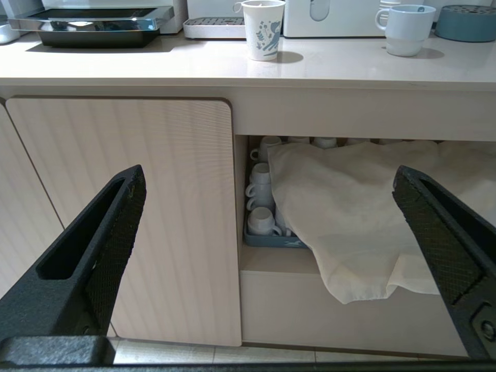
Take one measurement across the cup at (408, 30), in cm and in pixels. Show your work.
Physical size: about 8.0 cm
Opposite edges: (382, 30), (430, 30)
Size in the image = 430 - 382 = 48 px
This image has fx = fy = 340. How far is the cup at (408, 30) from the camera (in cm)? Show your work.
Distance from the camera = focal length * physical size / size in the image = 340 * 8.0 / 48 = 56.7 cm
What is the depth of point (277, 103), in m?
0.566
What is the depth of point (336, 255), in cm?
83.6
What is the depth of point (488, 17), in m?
0.659
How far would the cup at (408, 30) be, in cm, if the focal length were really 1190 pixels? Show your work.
Distance from the camera = focal length * physical size / size in the image = 1190 * 8.0 / 48 = 198.3 cm
